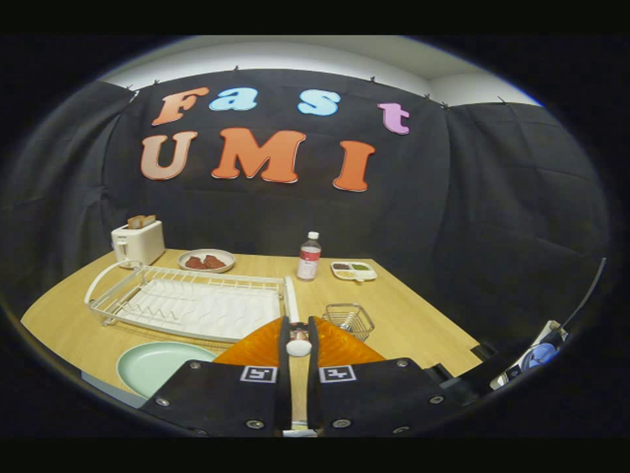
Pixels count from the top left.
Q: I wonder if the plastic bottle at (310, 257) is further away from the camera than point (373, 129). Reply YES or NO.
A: NO
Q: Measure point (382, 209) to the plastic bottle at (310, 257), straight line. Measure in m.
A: 0.476 m
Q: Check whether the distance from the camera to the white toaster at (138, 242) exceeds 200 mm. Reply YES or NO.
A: YES
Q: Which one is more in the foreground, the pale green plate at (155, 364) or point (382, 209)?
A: the pale green plate at (155, 364)
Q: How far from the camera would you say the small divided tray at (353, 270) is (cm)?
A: 74.2 cm
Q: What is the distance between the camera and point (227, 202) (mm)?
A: 810 mm
